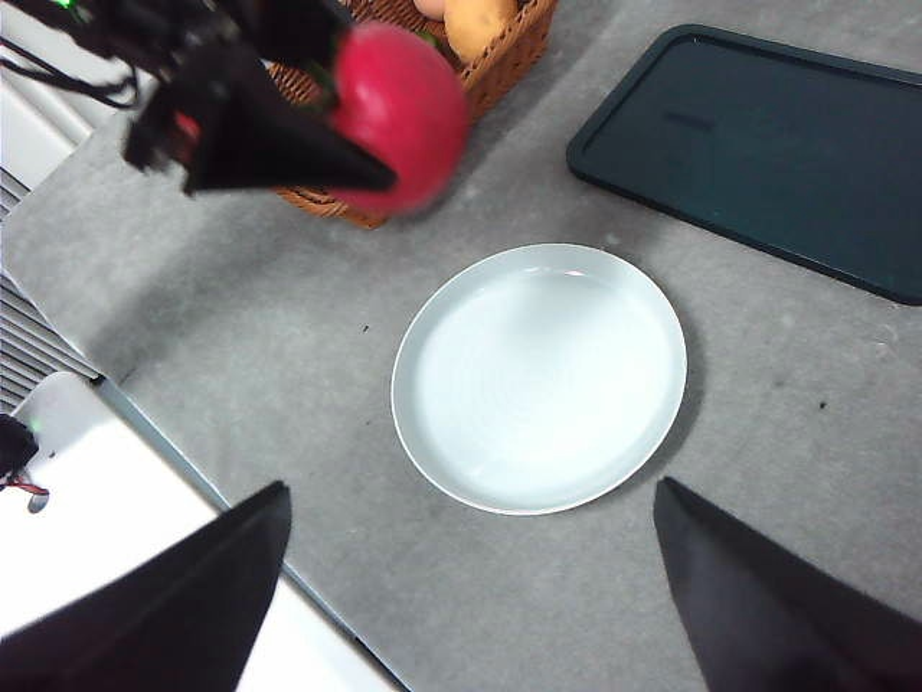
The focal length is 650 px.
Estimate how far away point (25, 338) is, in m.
1.46
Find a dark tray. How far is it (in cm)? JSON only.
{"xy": [780, 147], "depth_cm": 43.5}
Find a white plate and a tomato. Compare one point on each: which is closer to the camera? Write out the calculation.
White plate: at (539, 381), depth ≈ 40.8 cm
Tomato: at (401, 108), depth ≈ 26.5 cm
Compare the depths: 26.5 < 40.8
Closer: tomato
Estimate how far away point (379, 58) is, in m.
0.26
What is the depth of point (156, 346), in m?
0.54
